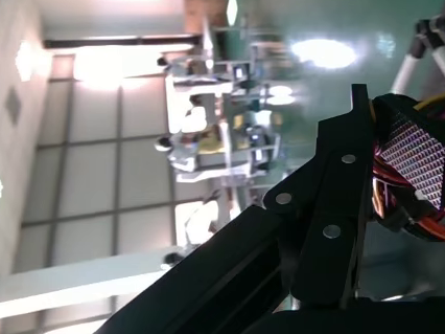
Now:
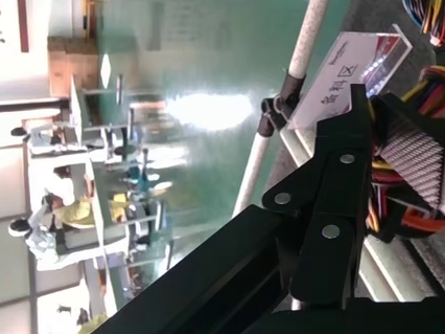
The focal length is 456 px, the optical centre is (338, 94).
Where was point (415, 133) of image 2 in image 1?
on the gripper
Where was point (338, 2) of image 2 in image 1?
out of view
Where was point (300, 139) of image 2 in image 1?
out of view
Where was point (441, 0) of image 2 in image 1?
out of view
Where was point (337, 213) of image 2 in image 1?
on the gripper
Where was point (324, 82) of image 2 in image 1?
out of view
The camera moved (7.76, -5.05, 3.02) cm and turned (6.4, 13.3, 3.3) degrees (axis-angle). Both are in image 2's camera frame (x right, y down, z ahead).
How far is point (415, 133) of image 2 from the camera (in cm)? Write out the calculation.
In image 1: it moves with the camera, so can't triangulate
Estimated depth ~ 14.6 cm
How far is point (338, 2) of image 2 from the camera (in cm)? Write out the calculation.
In image 1: out of view, so can't triangulate
Estimated depth ~ 70.0 cm
